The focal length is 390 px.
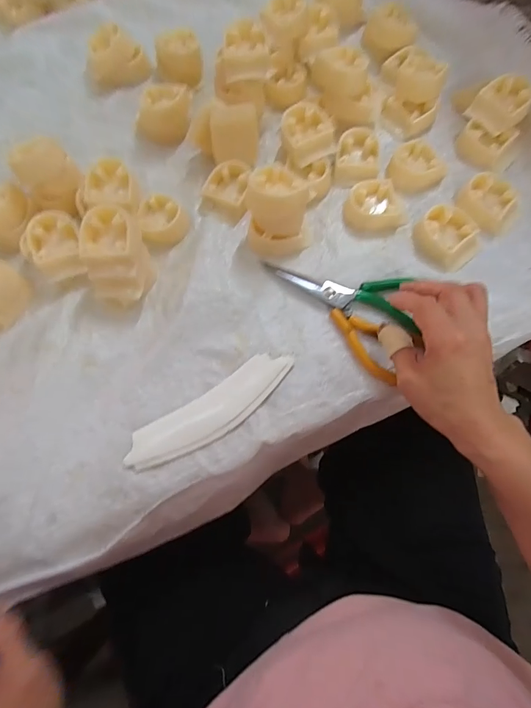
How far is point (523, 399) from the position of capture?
1021 millimetres

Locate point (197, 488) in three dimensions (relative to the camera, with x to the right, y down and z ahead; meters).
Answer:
(-0.058, 0.114, 0.327)

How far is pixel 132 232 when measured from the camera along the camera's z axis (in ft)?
1.099

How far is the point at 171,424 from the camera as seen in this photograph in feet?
1.093

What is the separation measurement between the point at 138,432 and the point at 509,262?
15.04 inches

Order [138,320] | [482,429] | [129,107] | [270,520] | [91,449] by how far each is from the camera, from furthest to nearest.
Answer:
[270,520] → [129,107] → [138,320] → [91,449] → [482,429]

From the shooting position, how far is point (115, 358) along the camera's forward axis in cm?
35.6

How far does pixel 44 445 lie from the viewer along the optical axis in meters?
0.328

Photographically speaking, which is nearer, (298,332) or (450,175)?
(298,332)

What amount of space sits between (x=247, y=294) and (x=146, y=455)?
172 millimetres

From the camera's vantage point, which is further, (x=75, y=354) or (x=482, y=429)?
(x=75, y=354)

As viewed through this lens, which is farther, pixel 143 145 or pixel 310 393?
pixel 143 145

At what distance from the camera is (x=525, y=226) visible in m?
0.381

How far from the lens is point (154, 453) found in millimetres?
326

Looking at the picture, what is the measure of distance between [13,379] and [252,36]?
403 millimetres

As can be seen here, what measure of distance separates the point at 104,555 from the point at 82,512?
0.133 ft

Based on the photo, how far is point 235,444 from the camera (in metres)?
0.330

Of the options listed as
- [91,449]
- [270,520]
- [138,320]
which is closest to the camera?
[91,449]

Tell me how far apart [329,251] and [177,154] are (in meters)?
0.211

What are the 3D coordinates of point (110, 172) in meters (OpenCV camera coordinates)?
(-0.156, -0.182, 0.386)

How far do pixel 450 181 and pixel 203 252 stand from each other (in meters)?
0.273

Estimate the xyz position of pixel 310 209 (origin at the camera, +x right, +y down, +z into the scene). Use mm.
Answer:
(48, -151, 403)

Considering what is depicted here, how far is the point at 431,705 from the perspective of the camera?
228 mm
